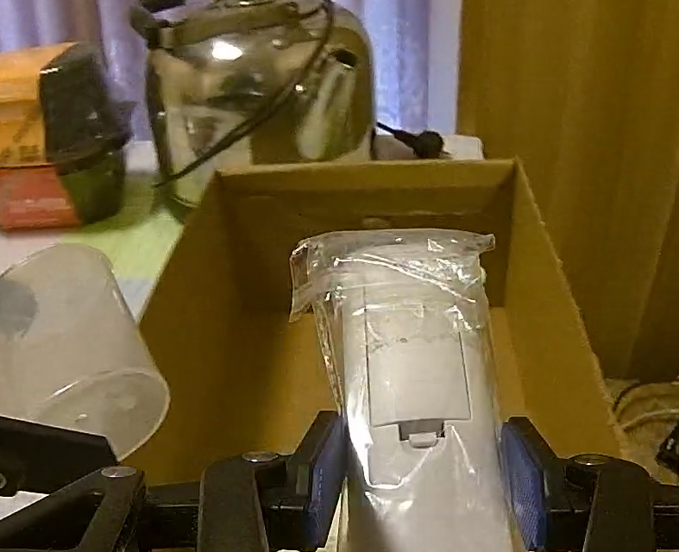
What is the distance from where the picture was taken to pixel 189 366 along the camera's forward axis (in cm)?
36.8

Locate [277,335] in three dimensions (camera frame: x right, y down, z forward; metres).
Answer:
(-0.047, 0.044, 0.482)

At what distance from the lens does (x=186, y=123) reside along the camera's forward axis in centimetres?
55.3

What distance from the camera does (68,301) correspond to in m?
0.173

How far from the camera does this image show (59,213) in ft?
2.017

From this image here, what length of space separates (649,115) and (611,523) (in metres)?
0.752

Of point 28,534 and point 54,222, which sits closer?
point 28,534

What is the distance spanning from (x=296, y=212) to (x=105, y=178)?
267 millimetres

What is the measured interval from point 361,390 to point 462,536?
0.137ft

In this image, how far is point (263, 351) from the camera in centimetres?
47.0

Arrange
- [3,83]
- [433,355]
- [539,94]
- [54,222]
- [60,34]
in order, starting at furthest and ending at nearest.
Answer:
[60,34] → [539,94] → [54,222] → [3,83] → [433,355]

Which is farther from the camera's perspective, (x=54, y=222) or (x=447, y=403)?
(x=54, y=222)

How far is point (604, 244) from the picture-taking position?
82.0cm

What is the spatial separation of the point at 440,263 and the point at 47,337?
10.7cm

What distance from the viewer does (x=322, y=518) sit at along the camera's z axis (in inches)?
4.05

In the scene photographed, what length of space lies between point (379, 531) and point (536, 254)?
0.902ft

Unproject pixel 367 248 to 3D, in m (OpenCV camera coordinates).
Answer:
(0.007, -0.007, 0.171)

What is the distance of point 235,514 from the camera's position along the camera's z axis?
0.271 ft

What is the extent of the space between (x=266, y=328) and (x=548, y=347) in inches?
8.90

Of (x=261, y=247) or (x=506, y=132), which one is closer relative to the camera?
(x=261, y=247)

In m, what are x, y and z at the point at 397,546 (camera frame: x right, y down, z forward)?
(0.011, 0.055, 0.124)

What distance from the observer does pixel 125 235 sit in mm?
619

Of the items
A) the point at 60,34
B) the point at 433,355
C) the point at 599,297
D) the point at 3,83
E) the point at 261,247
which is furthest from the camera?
the point at 60,34
